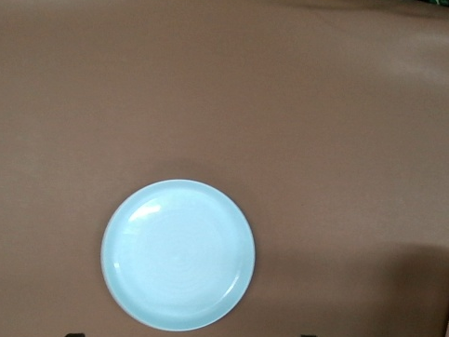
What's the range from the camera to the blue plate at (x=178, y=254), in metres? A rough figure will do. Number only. 0.46
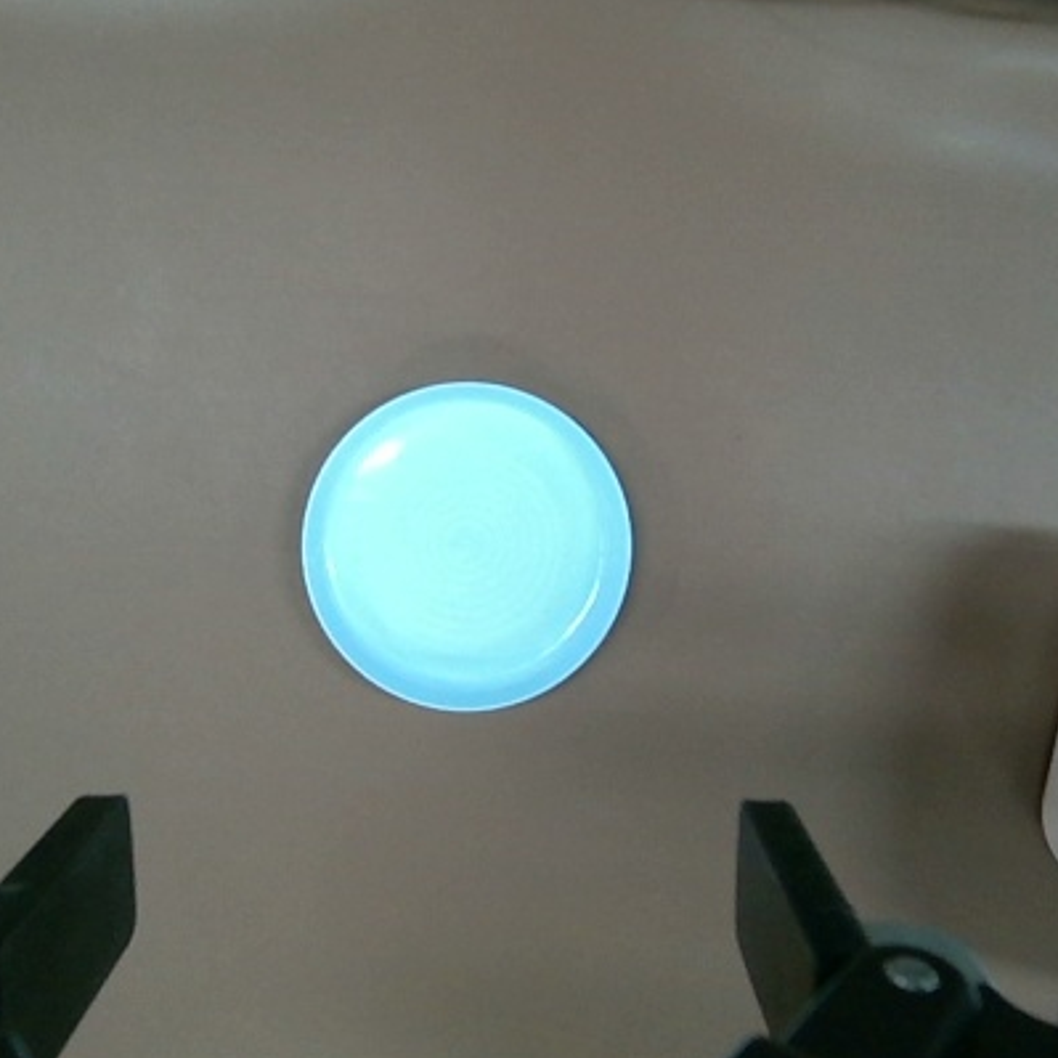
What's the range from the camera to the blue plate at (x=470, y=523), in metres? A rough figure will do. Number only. 0.60
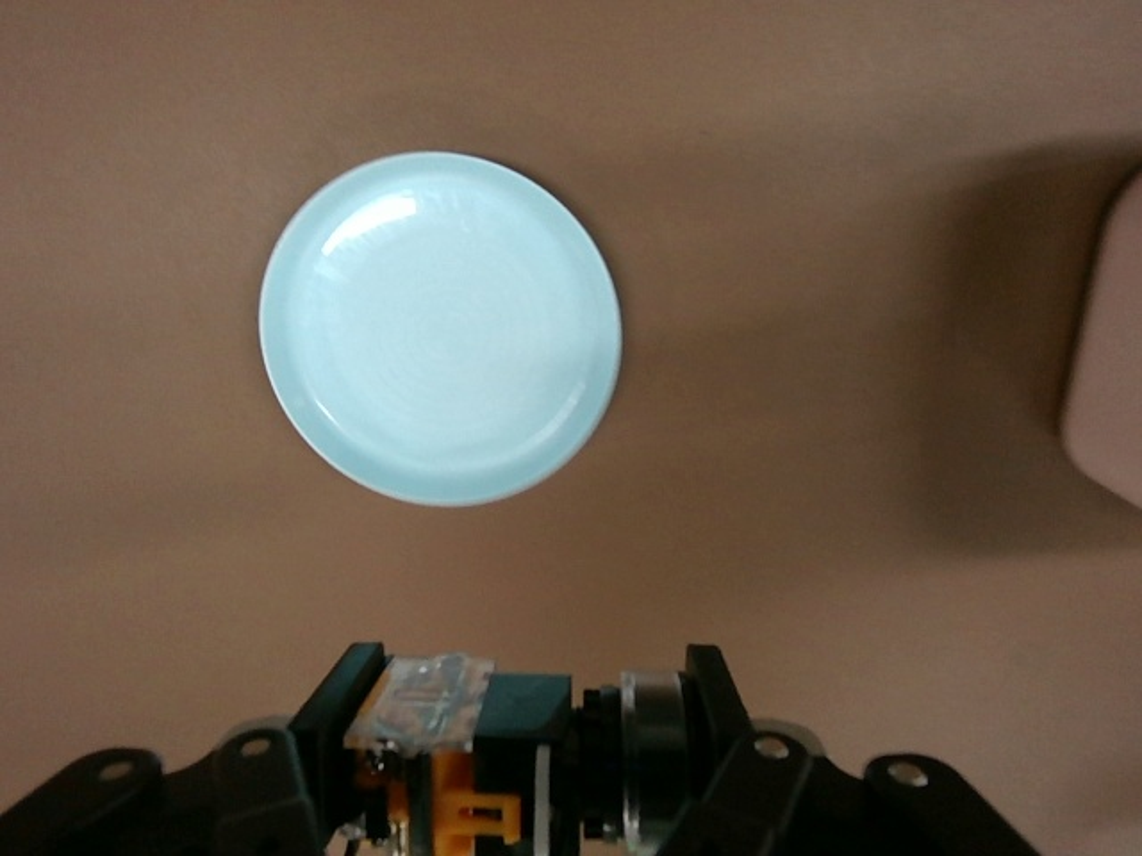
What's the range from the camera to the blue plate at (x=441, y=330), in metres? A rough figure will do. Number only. 0.37
